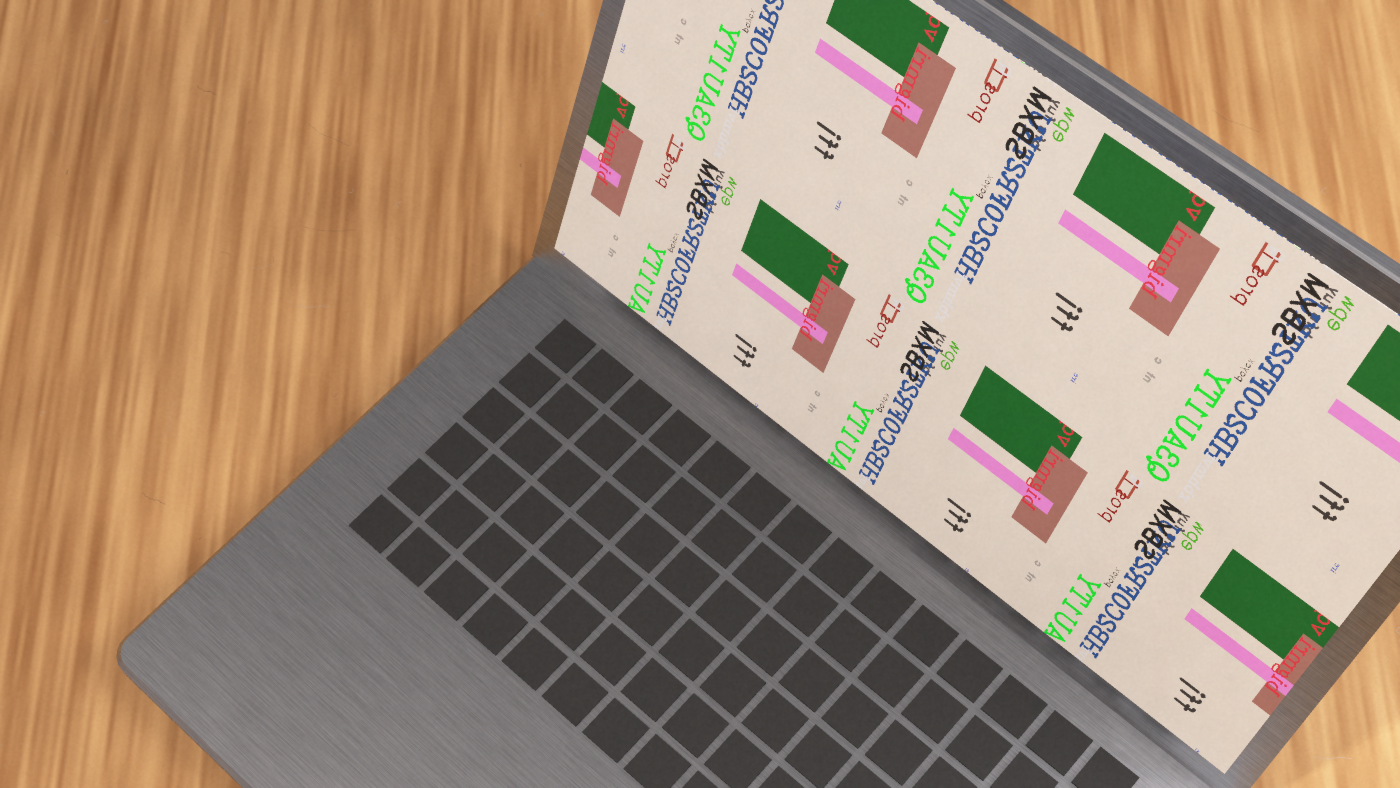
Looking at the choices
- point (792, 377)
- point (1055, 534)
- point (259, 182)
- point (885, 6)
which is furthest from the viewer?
point (259, 182)

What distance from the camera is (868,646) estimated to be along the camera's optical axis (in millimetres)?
681

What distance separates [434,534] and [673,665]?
98 mm

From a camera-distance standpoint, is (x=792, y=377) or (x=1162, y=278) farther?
(x=792, y=377)

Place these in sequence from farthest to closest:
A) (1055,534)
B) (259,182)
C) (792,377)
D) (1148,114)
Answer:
(259,182) → (792,377) → (1055,534) → (1148,114)

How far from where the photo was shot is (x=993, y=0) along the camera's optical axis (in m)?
0.585

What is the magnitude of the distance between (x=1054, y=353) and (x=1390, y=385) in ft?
0.349

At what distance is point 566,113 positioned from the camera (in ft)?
2.619

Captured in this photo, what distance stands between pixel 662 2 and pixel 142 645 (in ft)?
0.929

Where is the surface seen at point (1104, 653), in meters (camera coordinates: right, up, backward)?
(0.134, -0.086, -0.660)

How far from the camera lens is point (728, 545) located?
69.8cm

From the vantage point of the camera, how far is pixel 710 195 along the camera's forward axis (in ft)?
2.244

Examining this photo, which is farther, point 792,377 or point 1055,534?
point 792,377

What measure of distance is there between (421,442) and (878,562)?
0.170 m

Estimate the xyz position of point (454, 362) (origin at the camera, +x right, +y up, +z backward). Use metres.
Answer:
(-0.091, 0.012, -0.735)

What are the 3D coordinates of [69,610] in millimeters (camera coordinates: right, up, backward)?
(-224, -77, -707)

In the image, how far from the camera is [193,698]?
678mm

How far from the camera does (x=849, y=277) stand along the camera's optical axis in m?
0.660

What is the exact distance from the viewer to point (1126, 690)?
661 millimetres

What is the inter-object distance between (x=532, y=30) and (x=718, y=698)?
30.0 cm

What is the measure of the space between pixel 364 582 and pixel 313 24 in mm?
255

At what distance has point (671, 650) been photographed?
681 mm

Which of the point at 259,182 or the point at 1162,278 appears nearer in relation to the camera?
the point at 1162,278
